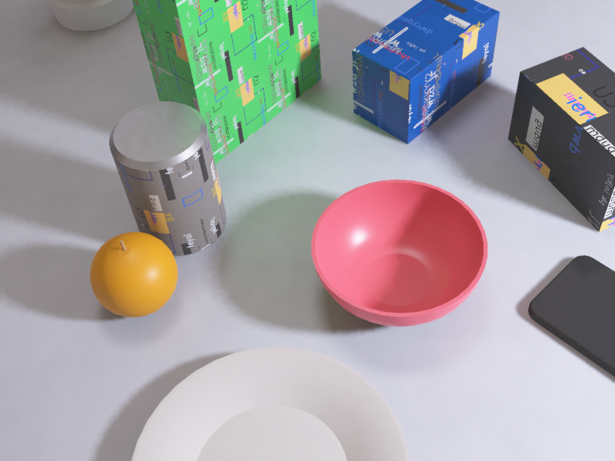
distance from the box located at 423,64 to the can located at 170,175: 0.244 meters
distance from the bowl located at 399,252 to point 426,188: 0.056 meters
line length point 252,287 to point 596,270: 0.267 meters
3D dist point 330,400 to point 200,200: 0.184 meters
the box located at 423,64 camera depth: 0.673 meters
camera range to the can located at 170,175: 0.576 meters
